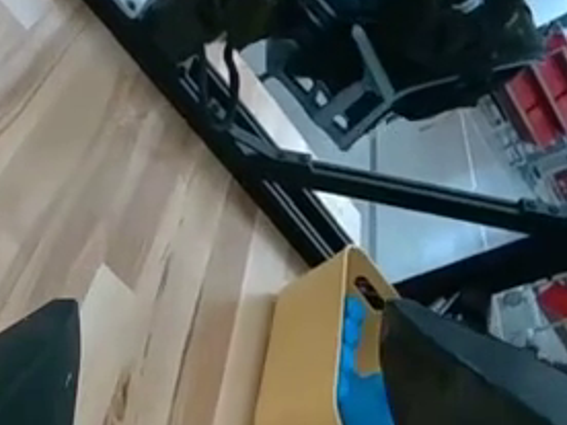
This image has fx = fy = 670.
(1) Measure the straight-line distance from the point at [224, 278] to the point at [452, 194]. Report lengths in centimeters. Answer in JSON.
Solution: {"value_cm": 22.7}
(2) How far into the scene is the point at [224, 278], counting from the camera (centimeters)? Answer in JSON.
Solution: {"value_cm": 54.1}
(3) Which one is closer to the lens, the point at [457, 335] or the point at [212, 380], in this image? Answer in JSON.
Solution: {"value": "point at [457, 335]"}
(4) what is distance of the point at [97, 107] to the camera
Report lengths in centimeters. Answer in JSON.
Solution: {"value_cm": 48.4}
(5) How far back from the lens is the point at [300, 286] (centimeters)? Answer in JSON.
Solution: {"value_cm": 57.2}
(6) How much further from the camera does the point at [452, 194] appear to be than the point at [200, 378] (centimeters)? Answer in JSON.
Solution: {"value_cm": 16.4}
(7) What is the distance between the point at [457, 335] and the point at [97, 107], measured point to point (centimeters)? Answer in JSON.
Solution: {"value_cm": 43.2}
